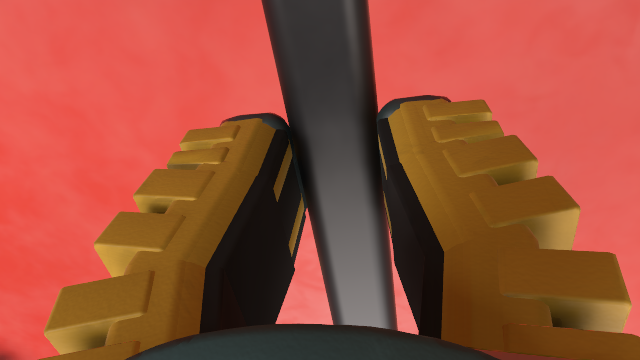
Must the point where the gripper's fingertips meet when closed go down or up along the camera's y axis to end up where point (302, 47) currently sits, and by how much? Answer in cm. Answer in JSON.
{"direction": "up", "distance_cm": 2.9}

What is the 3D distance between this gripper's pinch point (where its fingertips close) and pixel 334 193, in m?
0.008

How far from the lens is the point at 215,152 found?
10.6 cm

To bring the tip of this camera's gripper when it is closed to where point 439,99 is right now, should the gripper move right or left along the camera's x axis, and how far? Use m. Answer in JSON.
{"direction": "right", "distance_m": 0.023}

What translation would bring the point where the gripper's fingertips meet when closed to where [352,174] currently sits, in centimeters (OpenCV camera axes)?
(0.4, -0.3, 0.3)

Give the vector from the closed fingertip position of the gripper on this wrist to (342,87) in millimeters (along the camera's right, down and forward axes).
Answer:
(0, -21, -12)

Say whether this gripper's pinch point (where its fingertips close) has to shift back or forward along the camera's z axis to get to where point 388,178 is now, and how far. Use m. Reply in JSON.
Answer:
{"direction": "back", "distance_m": 0.021}

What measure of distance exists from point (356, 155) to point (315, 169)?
0.036ft

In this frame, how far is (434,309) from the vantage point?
0.226ft

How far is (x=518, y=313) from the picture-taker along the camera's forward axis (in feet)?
0.21

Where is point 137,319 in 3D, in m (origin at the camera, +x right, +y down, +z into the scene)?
(-0.027, 0.021, 0.073)

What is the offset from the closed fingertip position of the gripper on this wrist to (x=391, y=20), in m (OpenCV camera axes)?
(0.037, -0.093, 0.162)

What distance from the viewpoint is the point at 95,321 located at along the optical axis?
7.3 cm

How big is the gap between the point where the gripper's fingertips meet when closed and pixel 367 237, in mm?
23

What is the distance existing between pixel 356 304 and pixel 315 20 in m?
0.09

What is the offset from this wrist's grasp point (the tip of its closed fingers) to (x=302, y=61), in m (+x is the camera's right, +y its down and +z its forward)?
(-0.008, -0.026, -0.015)

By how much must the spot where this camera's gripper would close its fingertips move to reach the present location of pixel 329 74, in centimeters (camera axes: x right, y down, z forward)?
(-0.2, -2.4, -1.3)

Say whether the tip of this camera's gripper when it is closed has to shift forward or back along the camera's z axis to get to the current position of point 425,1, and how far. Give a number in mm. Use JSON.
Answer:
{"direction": "forward", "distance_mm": 154}

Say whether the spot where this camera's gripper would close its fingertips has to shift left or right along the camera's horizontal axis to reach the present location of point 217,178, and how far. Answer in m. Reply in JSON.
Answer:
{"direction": "left", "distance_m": 0.025}
